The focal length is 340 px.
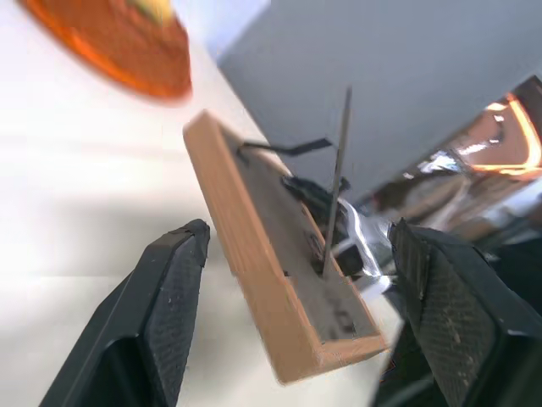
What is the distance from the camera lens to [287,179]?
0.936ft

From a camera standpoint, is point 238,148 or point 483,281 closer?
point 483,281

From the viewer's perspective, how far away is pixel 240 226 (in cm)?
15.6

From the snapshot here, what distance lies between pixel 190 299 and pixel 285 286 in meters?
0.058

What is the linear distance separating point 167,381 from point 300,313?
74mm

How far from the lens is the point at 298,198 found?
28.0 cm

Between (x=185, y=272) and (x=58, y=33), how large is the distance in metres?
0.411

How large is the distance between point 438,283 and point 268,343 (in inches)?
3.21

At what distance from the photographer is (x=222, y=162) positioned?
171 millimetres

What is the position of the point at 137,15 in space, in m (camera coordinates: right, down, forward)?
(-0.160, -0.227, 0.394)

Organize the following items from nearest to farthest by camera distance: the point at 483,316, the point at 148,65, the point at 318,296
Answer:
the point at 483,316 < the point at 318,296 < the point at 148,65

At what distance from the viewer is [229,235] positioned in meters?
0.159

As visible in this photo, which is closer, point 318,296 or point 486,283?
point 486,283

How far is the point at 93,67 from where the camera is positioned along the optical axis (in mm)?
396

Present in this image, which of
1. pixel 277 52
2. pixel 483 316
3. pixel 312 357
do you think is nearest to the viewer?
pixel 483 316

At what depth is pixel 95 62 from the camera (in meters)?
0.391

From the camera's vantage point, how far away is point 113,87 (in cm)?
41.5

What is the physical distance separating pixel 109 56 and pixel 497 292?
451 millimetres

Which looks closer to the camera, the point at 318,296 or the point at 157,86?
the point at 318,296

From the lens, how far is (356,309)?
0.694 feet

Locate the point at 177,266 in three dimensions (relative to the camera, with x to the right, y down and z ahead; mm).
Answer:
(-21, 14, 76)

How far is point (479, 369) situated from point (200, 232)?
72 millimetres

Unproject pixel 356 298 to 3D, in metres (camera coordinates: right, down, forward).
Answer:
(0.059, 0.065, 0.234)
